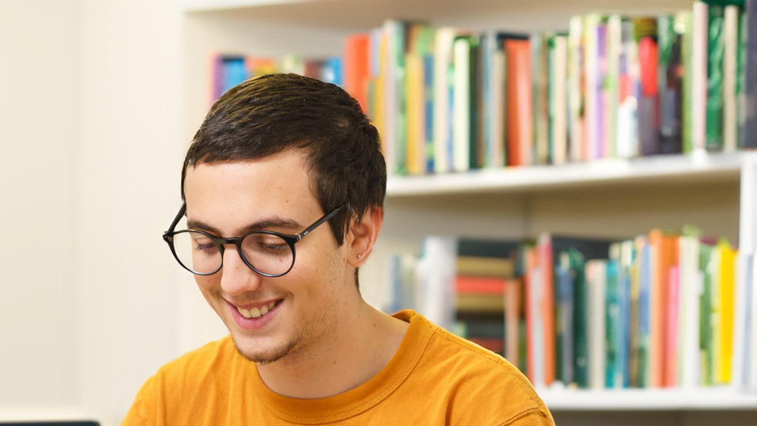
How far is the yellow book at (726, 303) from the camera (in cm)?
377.1
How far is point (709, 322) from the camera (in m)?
3.79
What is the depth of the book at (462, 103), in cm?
395.1
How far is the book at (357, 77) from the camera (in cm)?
404.5
